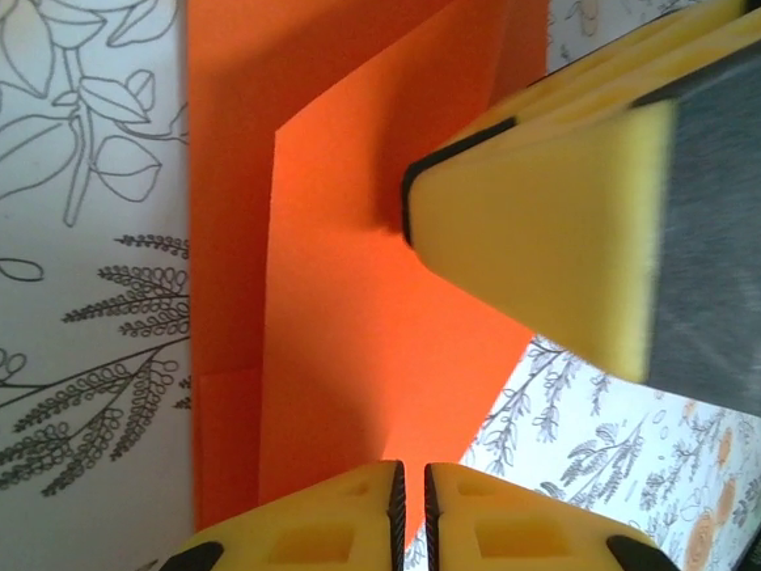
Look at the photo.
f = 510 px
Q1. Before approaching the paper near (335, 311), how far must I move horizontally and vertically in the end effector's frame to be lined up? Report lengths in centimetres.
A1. left by 1.5 centimetres / up by 2.6 centimetres

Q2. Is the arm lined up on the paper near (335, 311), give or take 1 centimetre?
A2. no

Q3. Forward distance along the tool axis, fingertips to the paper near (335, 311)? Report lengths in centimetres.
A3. 1.9 centimetres

